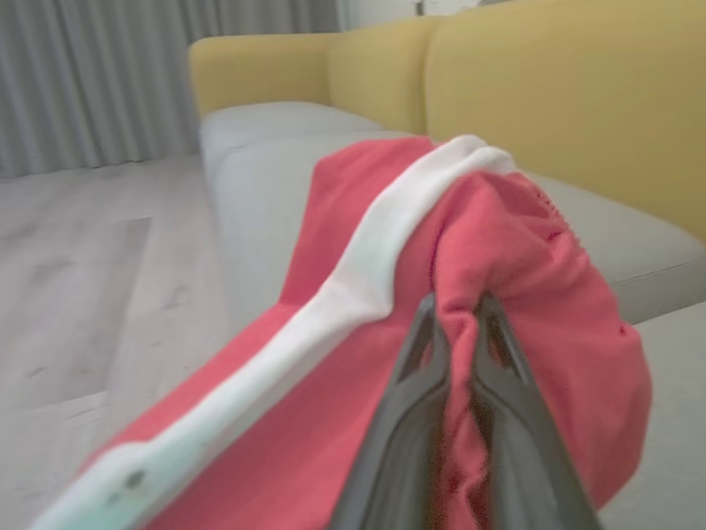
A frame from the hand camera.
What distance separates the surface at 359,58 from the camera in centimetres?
193 cm.
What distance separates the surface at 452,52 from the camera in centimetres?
122 cm.
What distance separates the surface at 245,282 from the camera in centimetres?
62 cm.
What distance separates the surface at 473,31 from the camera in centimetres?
111 cm.
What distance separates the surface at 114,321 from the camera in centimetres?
129 cm.
